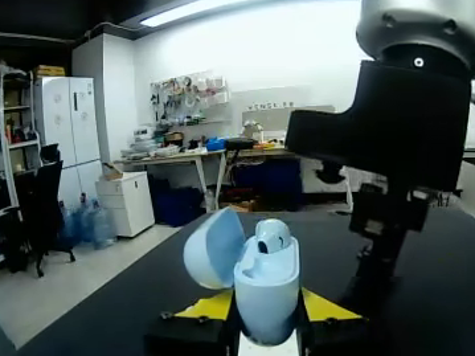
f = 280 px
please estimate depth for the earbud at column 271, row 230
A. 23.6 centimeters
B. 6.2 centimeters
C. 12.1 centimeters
C
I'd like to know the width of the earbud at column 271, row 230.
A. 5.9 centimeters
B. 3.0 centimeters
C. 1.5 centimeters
C
